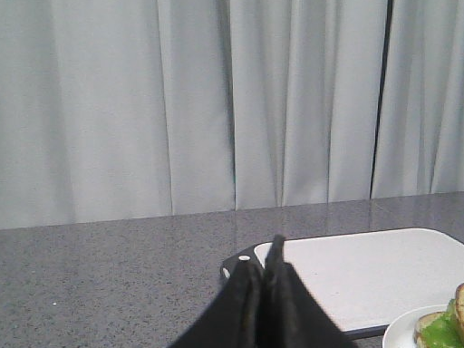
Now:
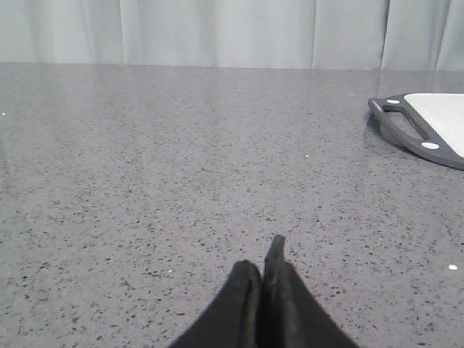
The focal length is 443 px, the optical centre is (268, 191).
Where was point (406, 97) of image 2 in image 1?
[255, 249]
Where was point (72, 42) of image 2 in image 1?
out of view
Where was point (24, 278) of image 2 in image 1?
out of view
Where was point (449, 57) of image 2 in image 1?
[292, 194]
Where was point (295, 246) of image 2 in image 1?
out of view
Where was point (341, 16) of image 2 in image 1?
[194, 169]
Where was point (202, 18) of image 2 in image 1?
[56, 179]
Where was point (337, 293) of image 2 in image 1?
out of view
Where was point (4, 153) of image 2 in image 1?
out of view
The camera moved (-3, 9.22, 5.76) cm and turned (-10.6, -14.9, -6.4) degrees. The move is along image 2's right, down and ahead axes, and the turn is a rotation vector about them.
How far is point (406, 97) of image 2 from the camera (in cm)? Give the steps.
Same point in image 1: (255, 249)
Lens distortion: small
Without the rotation = (255, 249) rotated by (10.6, 14.9, 6.4) degrees = (370, 172)
Parallax in y = 172 - 97 = 75 px
Pixels from centre = 172 - 191 = -19 px
Depth = (focal length * move down - pixels from centre * move ahead) / parallax = (443 * 9.22 - (-19) * 5.76) / 75 = (4084.46 - (-109.44)) / 75 = 4193.9 / 75 = 55.9 cm
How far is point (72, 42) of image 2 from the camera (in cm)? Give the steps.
Same point in image 1: out of view, so can't triangulate
Estimated depth ~ 74.1 cm
